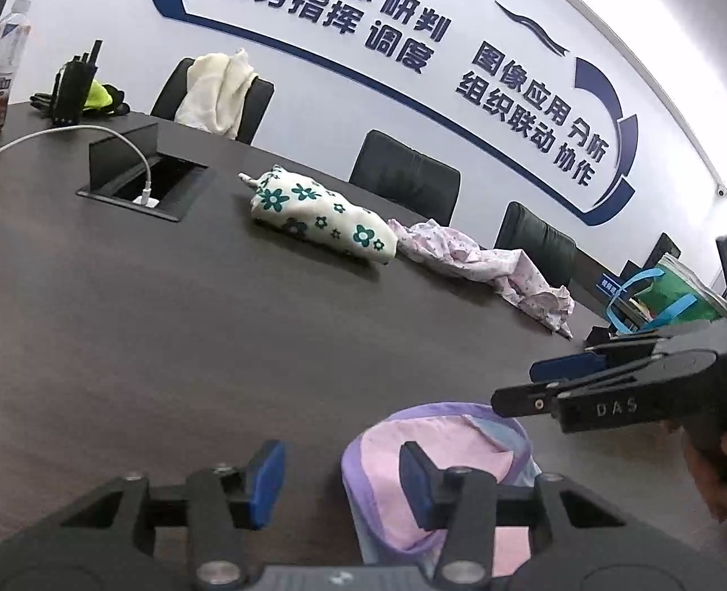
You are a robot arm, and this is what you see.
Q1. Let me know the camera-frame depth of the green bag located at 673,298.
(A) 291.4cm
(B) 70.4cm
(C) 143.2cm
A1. (B) 70.4cm

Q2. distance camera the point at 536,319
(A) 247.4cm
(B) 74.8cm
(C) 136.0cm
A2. (B) 74.8cm

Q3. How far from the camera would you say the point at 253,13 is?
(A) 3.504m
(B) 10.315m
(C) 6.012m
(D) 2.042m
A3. (D) 2.042m

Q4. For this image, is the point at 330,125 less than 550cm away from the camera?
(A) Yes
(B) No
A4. (A) Yes

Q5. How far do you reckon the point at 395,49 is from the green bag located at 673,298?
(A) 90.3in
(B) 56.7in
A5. (A) 90.3in

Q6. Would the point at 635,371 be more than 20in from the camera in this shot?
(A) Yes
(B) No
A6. (B) No

